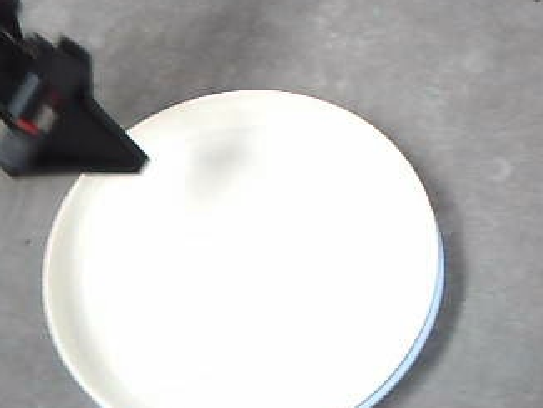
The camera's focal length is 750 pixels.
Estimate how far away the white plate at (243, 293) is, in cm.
38.9
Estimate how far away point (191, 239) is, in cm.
42.9
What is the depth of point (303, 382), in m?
0.372
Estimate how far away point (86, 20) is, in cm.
55.6
